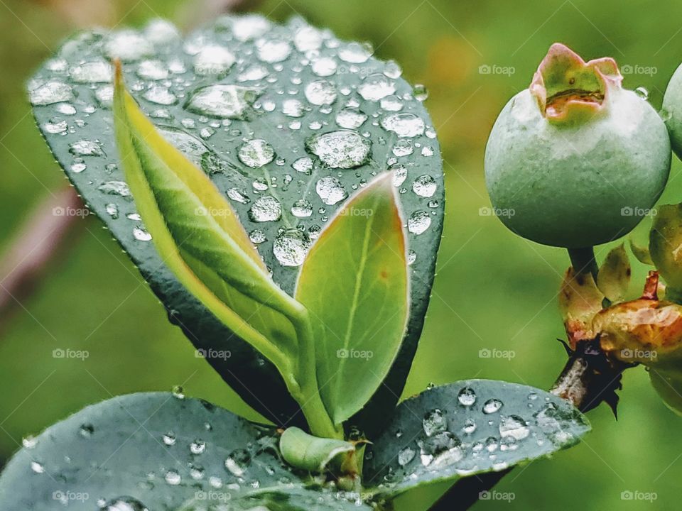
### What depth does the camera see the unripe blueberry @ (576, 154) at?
0.066 m.

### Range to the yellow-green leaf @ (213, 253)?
0.061 m.

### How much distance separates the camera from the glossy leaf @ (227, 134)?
0.080 m.

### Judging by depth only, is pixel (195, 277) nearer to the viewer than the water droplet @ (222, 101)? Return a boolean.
True

